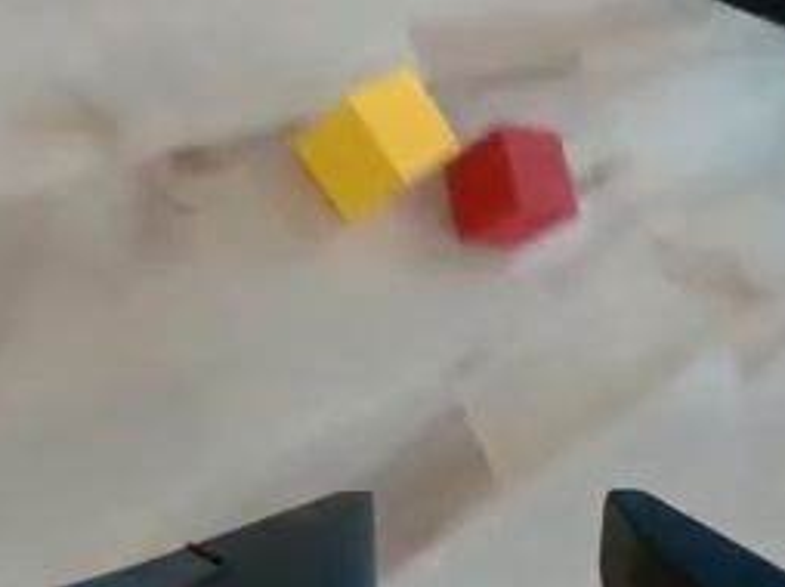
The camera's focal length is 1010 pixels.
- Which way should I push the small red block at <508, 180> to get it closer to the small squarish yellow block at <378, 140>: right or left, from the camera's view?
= left
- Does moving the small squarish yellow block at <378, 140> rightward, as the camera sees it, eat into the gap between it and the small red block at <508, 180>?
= yes
